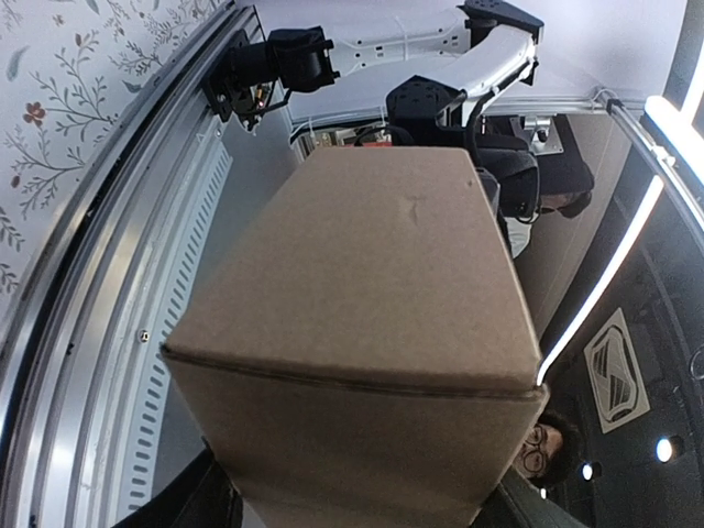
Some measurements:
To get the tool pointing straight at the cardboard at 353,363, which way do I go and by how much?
0.000 meters right; 0.052 meters up
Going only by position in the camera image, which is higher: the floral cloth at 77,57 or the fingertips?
the floral cloth at 77,57
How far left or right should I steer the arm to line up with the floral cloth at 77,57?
0.208 meters left
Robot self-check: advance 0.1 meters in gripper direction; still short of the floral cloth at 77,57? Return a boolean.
true
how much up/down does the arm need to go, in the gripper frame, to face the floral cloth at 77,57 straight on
0.139 meters up
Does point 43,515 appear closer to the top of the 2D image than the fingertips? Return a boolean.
false
